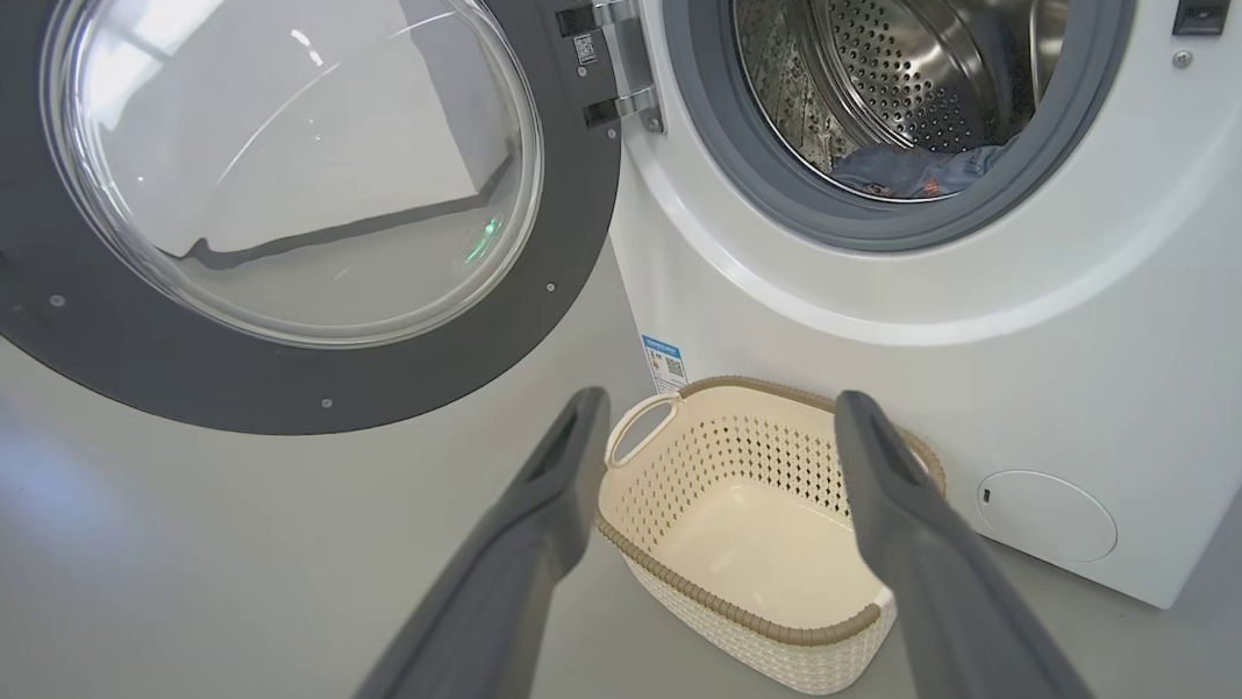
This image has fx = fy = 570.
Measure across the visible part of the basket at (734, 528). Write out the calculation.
Real size ≈ 26.7 cm
Edge pixels: (689, 385), (783, 683)
Apparent size = √((783 − 689)² + (683 − 385)²) = 312 px
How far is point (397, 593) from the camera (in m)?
0.570
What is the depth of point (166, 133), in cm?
31.2
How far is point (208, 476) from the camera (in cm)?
78.2
